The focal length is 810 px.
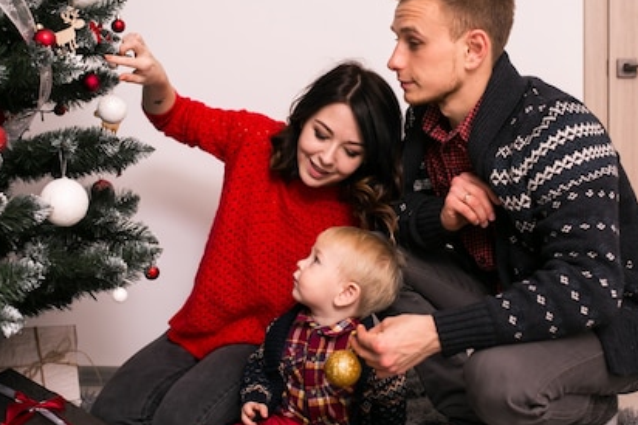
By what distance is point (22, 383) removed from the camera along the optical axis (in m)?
1.67

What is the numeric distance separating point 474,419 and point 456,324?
0.37 metres

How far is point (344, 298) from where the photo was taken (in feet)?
5.33

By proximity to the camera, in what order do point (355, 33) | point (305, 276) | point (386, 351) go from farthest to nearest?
point (355, 33)
point (305, 276)
point (386, 351)

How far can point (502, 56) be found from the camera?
1662 mm

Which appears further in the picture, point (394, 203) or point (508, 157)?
point (394, 203)

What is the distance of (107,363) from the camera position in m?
2.43

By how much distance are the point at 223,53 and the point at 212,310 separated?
86cm

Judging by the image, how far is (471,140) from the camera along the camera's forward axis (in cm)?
159

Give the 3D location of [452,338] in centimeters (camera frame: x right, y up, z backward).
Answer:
(23, -21, -138)

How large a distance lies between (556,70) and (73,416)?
5.35 ft

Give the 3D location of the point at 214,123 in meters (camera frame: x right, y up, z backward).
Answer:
(-0.25, 0.21, -1.92)

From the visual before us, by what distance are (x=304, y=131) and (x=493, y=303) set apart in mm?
603

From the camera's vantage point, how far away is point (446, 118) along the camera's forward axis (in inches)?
68.2

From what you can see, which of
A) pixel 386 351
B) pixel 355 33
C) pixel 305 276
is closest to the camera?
pixel 386 351

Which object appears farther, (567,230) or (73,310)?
(73,310)

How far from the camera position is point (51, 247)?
1552 mm

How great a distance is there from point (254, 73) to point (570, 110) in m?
1.09

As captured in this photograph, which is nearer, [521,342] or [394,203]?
[521,342]

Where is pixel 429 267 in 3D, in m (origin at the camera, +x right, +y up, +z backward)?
(0.24, -0.12, -1.80)

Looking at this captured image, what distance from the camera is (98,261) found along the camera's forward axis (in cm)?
156

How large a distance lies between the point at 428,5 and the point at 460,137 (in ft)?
0.89

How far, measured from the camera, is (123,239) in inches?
67.4
